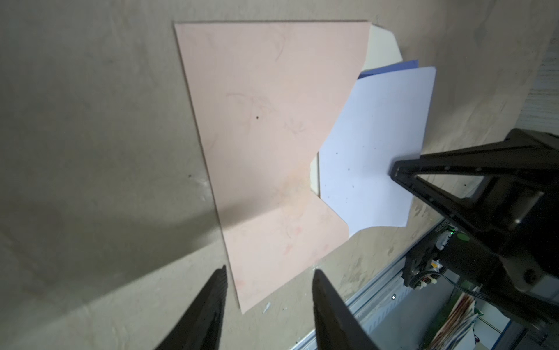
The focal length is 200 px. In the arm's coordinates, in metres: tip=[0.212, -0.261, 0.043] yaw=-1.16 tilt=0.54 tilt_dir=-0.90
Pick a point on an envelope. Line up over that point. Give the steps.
Envelope: pixel (265, 121)
Where the gripper would land: (239, 241)
Offset right in the image ≈ 0.017 m
Offset up in the image ≈ 0.067 m
Image right, in the arm's axes = (cos(yaw), sin(yaw)) = (cos(-1.16), sin(-1.16)) = (0.399, -0.917)
Image up, in the arm's axes = (-sin(yaw), cos(yaw)) = (0.917, 0.399)
Move = offset right * image right + offset up * image up = 0.017 * (0.399, -0.917) + 0.067 * (0.917, 0.399) = (0.068, 0.011) m
Goal = tip + move = (0.212, -0.261) + (0.068, 0.011) = (0.280, -0.250) m
Distance to move = sqrt(0.068^2 + 0.011^2) = 0.069 m
Lined up already (within 0.02 m)? 0.069 >= 0.02, so no
